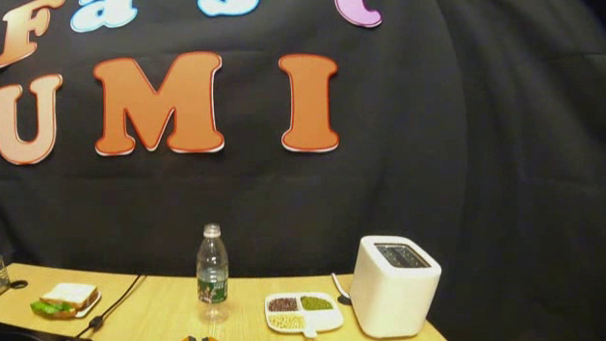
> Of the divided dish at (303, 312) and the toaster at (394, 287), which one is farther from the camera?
The divided dish.
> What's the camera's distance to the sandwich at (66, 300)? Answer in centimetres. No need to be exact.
Approximately 42 centimetres.
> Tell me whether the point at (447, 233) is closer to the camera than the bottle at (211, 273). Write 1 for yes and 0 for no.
0
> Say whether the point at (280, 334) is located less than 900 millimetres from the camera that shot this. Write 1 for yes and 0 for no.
1
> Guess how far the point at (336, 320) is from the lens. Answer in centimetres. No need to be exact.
Approximately 53 centimetres.
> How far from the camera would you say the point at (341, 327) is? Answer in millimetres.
Approximately 520 millimetres.
